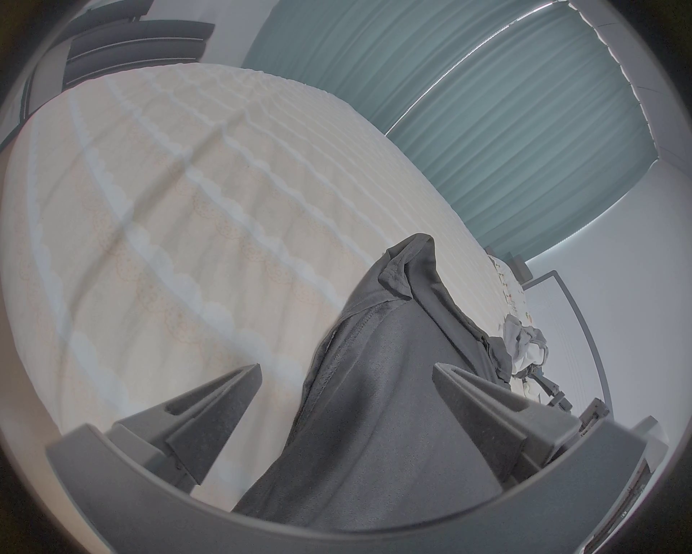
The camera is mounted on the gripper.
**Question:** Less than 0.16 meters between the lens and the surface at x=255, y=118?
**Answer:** Nope.

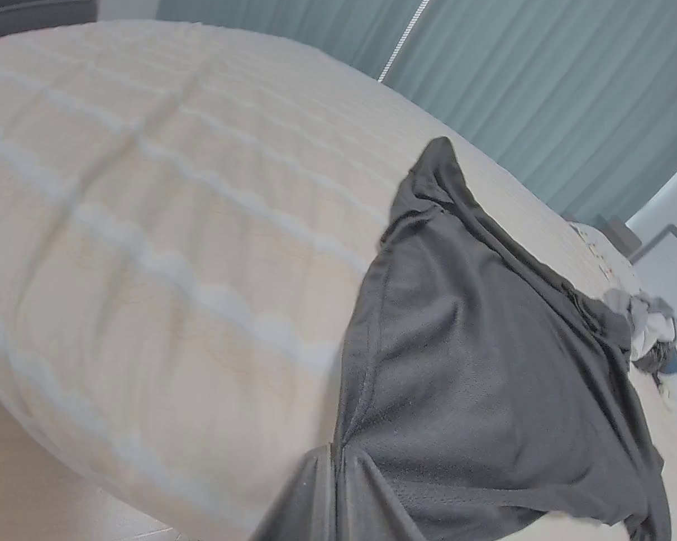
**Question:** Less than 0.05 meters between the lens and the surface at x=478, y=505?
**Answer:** Nope.

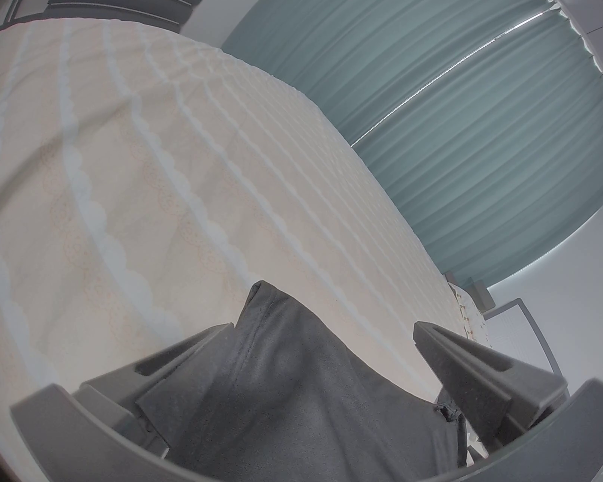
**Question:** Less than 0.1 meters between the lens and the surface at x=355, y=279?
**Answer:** Nope.

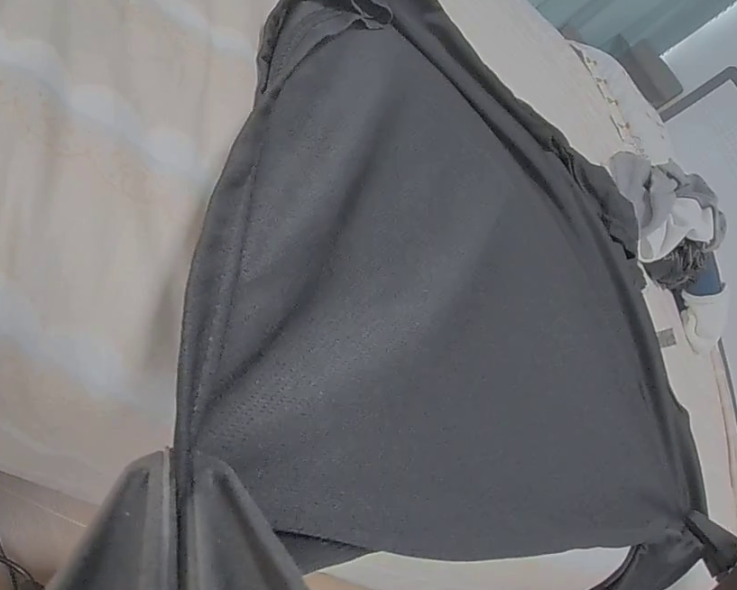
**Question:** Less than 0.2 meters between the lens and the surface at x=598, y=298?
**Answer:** Nope.

